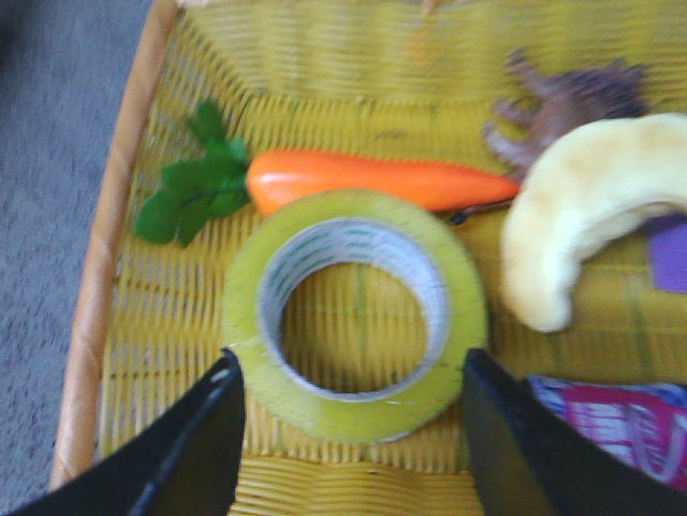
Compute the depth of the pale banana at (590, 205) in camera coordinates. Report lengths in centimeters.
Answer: 24.4 cm
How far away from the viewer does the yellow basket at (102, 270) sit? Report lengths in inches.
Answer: 8.9 in
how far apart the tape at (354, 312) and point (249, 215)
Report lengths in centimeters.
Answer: 8.2 cm
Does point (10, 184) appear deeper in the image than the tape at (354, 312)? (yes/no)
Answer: Yes
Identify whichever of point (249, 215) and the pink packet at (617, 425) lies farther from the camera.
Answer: Point (249, 215)
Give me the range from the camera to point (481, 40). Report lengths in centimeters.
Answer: 30.9 cm
